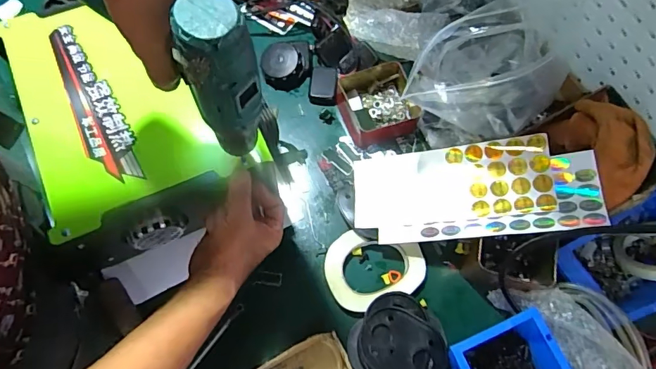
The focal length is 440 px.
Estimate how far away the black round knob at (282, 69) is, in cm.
69.0
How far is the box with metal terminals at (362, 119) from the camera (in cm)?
66.1
